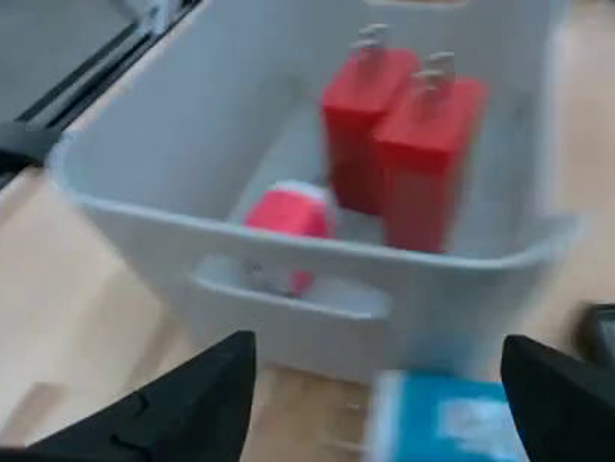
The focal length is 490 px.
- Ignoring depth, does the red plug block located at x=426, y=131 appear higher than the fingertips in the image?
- Yep
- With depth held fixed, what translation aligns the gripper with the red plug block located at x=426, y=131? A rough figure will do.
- Right: 0.02 m / up: 0.04 m
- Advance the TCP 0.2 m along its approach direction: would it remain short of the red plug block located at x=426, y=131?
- Nope
